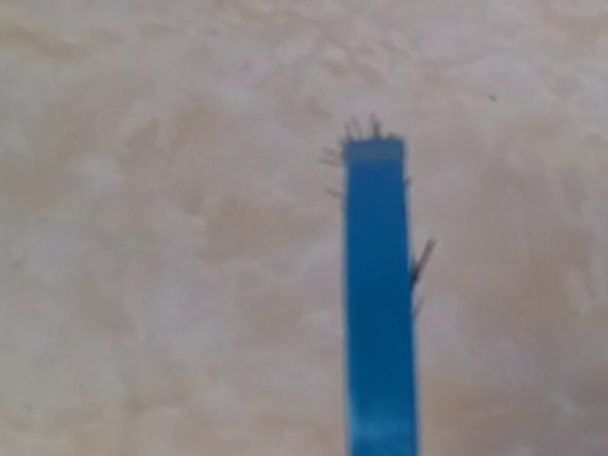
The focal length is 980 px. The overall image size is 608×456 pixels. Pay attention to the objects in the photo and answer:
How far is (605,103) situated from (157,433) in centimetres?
17.9

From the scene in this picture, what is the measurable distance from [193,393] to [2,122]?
120 mm

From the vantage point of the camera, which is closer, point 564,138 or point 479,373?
point 479,373

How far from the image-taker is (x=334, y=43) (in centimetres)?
33.6

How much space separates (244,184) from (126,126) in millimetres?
47

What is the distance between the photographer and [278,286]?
28.8 cm

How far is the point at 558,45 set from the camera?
1.090 ft

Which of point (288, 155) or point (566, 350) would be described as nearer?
point (566, 350)

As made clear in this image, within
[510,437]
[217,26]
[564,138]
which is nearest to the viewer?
[510,437]

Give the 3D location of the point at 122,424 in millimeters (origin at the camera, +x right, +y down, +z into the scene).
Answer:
(-50, 54, 267)

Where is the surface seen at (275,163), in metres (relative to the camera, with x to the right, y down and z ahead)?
(-0.009, -0.020, 0.311)

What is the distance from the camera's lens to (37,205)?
1.006ft

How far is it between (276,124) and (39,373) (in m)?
0.109

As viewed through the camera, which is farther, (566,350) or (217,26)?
(217,26)

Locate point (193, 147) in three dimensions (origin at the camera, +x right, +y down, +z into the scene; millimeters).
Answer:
(-35, -26, 315)

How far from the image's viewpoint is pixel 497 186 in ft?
0.992

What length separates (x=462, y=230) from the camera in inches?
11.60

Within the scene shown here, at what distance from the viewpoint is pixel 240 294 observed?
287mm

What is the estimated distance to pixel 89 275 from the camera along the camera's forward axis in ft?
0.959

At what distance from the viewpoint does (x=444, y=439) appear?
0.261 metres

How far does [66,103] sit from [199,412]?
0.398 ft

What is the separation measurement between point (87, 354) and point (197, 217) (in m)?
0.054

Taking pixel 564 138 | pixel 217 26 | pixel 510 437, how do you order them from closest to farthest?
pixel 510 437 < pixel 564 138 < pixel 217 26
